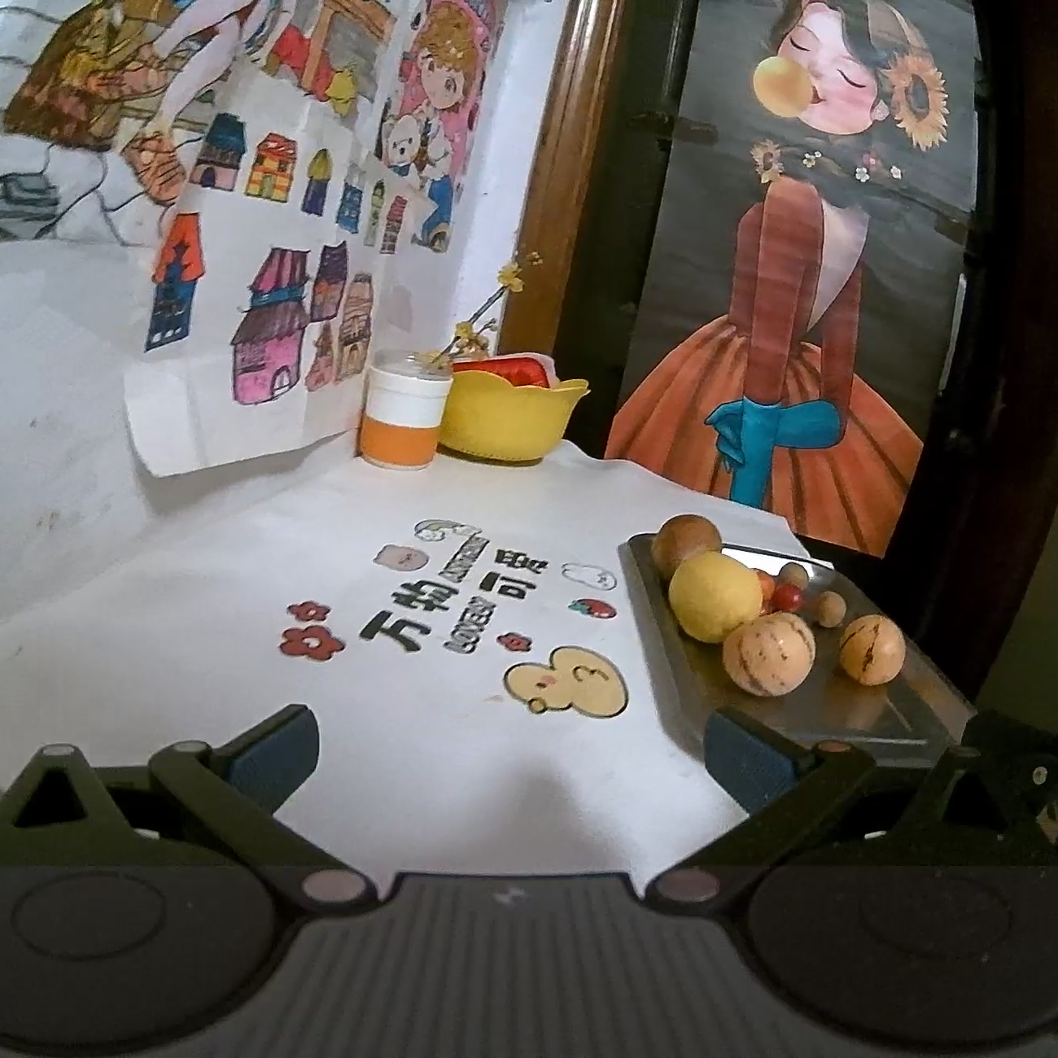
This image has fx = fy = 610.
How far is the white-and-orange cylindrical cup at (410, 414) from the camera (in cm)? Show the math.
Real size ≈ 7.5 cm
Edge pixels: (365, 404), (440, 421)
Size in pixels = sqrt((440 - 365)^2 + (421 - 404)^2) = 77 px
Distance from the camera = focal length * real size / size in pixels = 610 * 7.5 / 77 = 59.4 cm
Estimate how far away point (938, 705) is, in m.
0.307
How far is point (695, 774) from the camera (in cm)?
24.0
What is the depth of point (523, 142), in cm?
68.5
